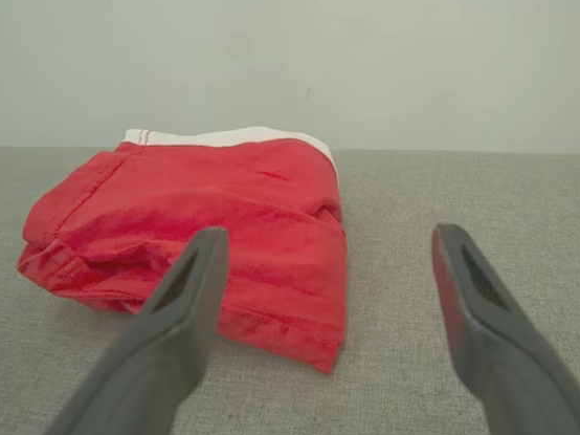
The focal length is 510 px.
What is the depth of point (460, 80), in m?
0.63
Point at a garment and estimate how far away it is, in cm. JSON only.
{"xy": [247, 179], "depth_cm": 30.3}
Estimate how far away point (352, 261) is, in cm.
30.9
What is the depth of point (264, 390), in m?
0.23
